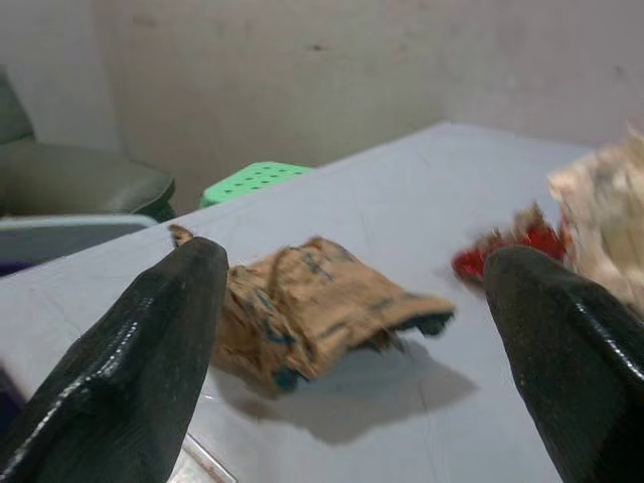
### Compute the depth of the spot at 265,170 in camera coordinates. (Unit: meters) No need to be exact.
0.89 m.

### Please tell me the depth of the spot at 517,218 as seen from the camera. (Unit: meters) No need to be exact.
0.29 m.

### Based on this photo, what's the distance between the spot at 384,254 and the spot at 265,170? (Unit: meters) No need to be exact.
0.61 m.

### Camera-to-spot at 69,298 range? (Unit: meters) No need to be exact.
0.26 m.

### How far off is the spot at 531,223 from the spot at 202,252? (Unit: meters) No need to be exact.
0.25 m.

